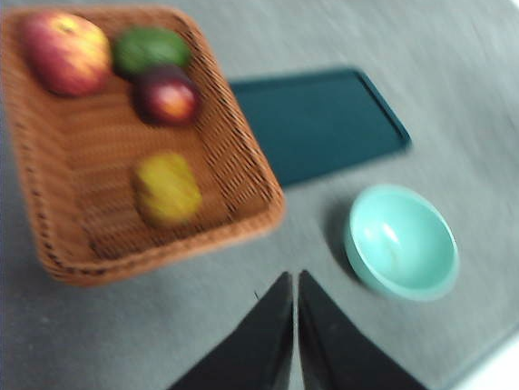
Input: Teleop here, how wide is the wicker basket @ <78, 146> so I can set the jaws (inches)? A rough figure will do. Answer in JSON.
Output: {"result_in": 8}
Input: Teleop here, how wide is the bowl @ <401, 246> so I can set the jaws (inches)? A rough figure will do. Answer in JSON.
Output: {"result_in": 5}
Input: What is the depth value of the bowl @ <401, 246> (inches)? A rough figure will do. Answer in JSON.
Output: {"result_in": 19}
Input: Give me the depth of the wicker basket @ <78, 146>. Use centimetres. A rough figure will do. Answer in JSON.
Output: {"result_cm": 40}
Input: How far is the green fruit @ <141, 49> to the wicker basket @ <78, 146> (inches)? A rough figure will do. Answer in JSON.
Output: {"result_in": 5}
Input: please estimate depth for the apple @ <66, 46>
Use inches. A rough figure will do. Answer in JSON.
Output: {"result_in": 15}
